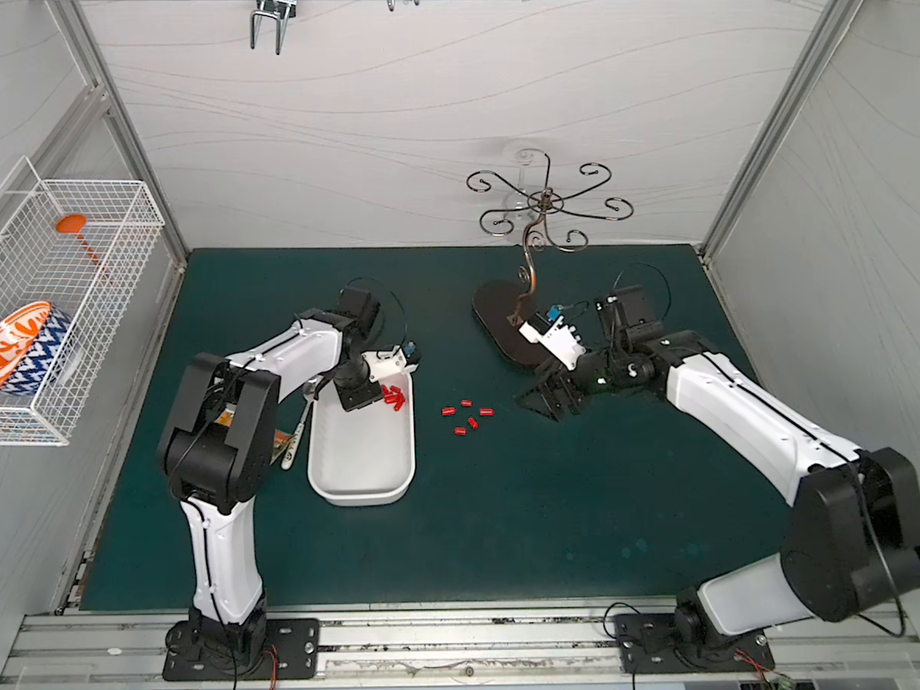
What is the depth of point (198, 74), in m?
0.952
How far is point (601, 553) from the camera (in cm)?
84.1
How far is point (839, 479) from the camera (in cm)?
44.5
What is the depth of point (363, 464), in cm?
91.6
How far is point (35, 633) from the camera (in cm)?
78.0
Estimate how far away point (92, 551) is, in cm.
83.9
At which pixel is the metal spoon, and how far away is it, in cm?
(286, 461), 91.6 cm
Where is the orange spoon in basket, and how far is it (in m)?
(74, 223), 0.809 m
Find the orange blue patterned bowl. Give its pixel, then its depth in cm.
(17, 360), 58.2 cm
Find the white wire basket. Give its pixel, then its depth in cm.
(6, 339), 66.2 cm
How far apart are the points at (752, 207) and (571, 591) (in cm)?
82.5
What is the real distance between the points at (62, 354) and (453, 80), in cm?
71.1
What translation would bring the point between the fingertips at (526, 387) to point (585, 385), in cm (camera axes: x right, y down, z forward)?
6.2, -1.8, -9.6
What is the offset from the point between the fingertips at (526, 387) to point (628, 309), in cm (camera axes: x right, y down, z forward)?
9.9, -12.1, -15.8
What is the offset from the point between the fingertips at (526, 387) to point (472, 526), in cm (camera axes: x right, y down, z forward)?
-8.0, 21.9, 1.8
